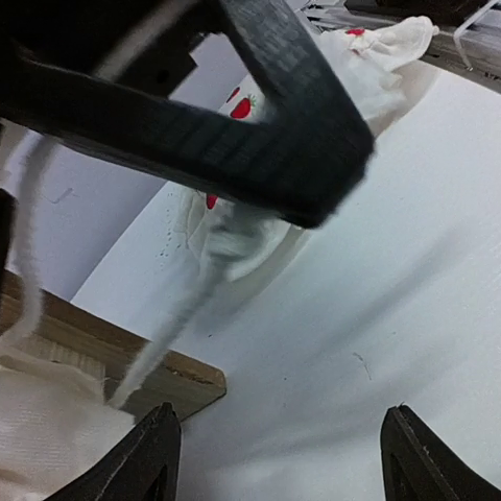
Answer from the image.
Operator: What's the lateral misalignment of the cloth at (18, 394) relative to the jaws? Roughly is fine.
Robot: 4 in to the left
